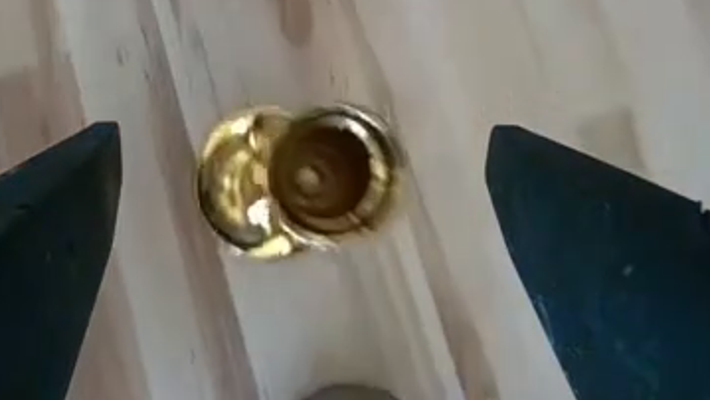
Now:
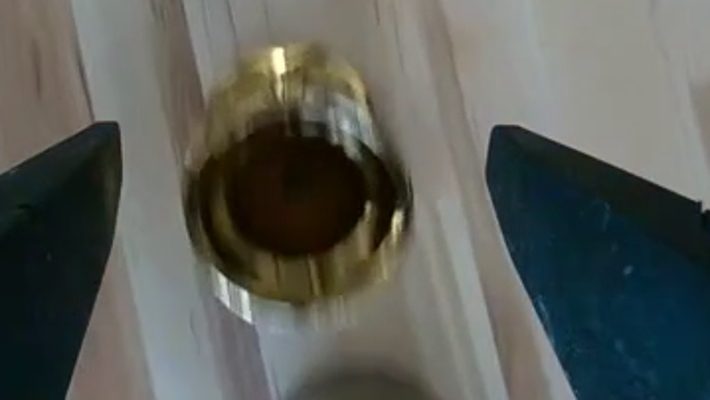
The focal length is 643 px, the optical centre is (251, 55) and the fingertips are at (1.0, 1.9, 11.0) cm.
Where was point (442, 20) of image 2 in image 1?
[384, 85]
